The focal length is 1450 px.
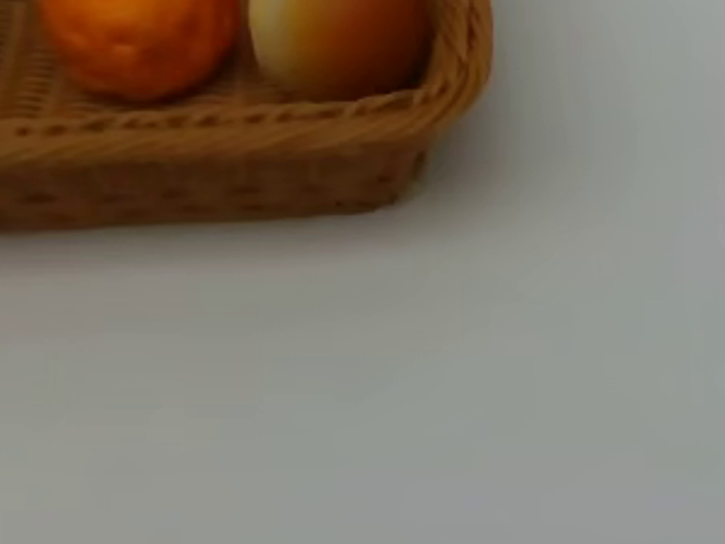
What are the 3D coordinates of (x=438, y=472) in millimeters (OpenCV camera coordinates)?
(24, 64, 464)

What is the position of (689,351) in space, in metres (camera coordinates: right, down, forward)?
(0.111, 0.027, 0.486)

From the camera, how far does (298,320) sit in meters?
0.519

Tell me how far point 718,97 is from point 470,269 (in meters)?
0.134

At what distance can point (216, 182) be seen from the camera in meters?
0.526

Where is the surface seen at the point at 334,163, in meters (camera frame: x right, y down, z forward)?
(-0.010, -0.038, 0.513)

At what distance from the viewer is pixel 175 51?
56.1 centimetres

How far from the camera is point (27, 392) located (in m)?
0.512

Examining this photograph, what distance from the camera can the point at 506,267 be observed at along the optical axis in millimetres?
526

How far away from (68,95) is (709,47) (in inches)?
10.25

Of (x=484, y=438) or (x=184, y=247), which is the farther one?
(x=184, y=247)

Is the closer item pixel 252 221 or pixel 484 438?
pixel 484 438

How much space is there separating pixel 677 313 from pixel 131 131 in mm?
195

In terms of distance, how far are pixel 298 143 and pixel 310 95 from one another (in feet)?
0.221

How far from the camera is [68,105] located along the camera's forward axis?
0.590 meters

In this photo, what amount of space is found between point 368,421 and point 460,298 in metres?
0.062

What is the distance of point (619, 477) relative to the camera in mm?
453

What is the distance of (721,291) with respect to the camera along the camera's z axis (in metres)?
0.504

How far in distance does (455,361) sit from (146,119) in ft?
0.432

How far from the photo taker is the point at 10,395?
512mm
